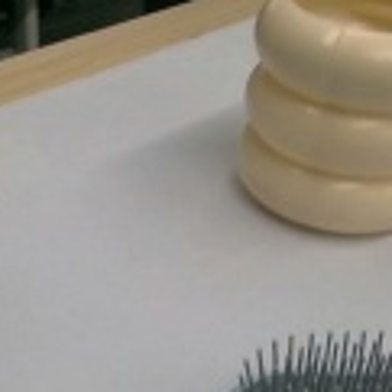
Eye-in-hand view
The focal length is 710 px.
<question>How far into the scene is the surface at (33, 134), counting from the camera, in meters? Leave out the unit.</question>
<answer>0.416</answer>
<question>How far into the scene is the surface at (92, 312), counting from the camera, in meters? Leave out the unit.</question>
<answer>0.295</answer>
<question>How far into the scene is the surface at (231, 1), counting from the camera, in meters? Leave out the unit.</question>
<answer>0.692</answer>
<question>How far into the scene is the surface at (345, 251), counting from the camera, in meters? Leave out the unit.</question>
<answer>0.353</answer>
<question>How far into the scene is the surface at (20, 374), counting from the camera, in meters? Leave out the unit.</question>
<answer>0.260</answer>
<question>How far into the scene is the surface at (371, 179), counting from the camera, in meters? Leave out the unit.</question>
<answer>0.342</answer>
